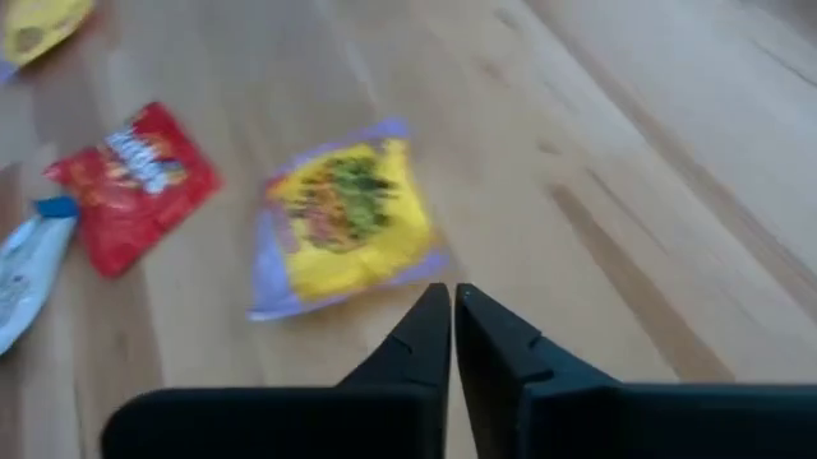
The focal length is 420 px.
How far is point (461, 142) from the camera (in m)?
0.180
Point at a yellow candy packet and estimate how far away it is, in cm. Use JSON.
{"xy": [345, 218], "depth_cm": 15.9}
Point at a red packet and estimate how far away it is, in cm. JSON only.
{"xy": [128, 185], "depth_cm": 20.6}
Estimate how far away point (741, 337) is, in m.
0.131
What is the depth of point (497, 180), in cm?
17.0
